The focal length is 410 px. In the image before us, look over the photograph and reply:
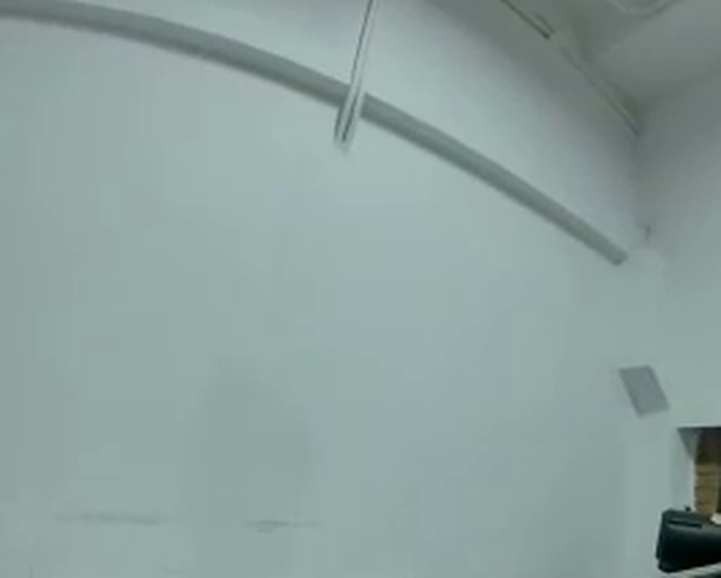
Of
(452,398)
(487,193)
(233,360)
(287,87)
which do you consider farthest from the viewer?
(487,193)

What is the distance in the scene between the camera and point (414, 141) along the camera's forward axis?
3.866 feet

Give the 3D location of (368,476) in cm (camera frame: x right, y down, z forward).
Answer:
(0.9, 39.2, 80.2)

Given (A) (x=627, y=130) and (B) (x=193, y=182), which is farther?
(A) (x=627, y=130)

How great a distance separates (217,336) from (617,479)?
135.5cm

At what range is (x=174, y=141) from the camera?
885 mm

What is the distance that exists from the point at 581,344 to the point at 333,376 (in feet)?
2.920

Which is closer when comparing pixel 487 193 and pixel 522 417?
pixel 522 417

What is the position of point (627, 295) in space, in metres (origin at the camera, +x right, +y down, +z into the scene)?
(1.043, -0.035, 1.452)

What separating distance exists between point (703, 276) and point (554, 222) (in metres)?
0.630

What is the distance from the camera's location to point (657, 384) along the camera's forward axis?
1.199m

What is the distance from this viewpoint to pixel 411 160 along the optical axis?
114.9 centimetres

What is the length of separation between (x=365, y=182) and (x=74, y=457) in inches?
33.67

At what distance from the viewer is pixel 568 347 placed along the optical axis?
1211 mm

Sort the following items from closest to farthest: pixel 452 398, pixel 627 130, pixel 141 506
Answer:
1. pixel 141 506
2. pixel 452 398
3. pixel 627 130

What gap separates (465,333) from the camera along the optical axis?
103.9 centimetres

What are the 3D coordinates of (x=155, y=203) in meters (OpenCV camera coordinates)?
(-0.401, -0.183, 0.824)

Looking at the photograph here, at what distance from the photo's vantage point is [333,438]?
802mm

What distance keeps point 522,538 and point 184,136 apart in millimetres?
1291

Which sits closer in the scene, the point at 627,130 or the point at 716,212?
the point at 716,212

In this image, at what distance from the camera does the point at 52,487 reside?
0.573 metres

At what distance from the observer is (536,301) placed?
1201 mm

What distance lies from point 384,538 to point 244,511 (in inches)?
12.34
